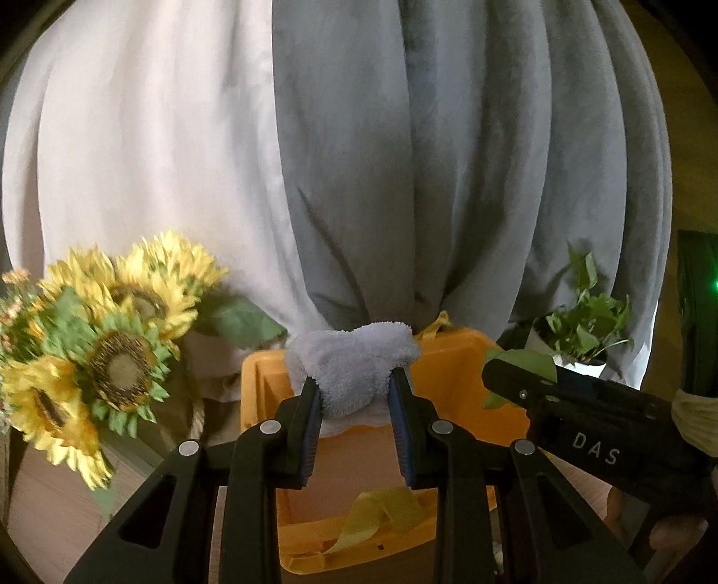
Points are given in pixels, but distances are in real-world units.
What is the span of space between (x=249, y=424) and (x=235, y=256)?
0.177 metres

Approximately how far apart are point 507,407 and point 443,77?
0.379 meters

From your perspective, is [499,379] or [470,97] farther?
[470,97]

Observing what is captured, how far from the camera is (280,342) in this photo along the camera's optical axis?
1.100 ft

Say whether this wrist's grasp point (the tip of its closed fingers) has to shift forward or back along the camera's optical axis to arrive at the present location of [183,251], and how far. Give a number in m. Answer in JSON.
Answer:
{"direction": "forward", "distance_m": 0.065}

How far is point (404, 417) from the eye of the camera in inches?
3.22

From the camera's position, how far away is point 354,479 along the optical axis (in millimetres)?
260

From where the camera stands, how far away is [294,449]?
70mm

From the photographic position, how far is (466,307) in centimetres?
36.8

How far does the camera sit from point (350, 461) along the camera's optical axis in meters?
0.284

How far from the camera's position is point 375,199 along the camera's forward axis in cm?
27.6

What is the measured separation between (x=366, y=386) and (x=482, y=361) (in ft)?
0.857

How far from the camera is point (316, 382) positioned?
9.8 cm

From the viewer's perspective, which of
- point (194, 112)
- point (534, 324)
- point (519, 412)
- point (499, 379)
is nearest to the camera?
point (499, 379)

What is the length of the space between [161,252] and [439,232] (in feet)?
0.998

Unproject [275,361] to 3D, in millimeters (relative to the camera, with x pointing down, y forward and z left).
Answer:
(56, 264, 80)

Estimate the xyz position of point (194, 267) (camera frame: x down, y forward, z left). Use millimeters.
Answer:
(-31, 201, 135)

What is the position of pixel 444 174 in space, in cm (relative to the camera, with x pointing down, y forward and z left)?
(-15.1, 28.4, -10.3)

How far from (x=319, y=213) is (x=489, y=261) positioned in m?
0.220

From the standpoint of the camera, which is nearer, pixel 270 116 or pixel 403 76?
pixel 403 76

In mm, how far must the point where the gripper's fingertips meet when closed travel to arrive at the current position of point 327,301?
291

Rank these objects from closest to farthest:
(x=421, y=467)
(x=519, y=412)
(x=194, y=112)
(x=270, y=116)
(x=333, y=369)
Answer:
(x=421, y=467), (x=333, y=369), (x=194, y=112), (x=519, y=412), (x=270, y=116)

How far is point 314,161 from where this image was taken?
0.284m

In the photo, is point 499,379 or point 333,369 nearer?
point 333,369

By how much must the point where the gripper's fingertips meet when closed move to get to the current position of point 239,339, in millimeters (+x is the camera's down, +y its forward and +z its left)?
(0, 131, 118)

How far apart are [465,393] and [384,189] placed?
28.0 cm

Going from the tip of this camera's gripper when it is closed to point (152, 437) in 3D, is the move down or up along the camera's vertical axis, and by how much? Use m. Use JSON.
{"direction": "down", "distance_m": 0.079}
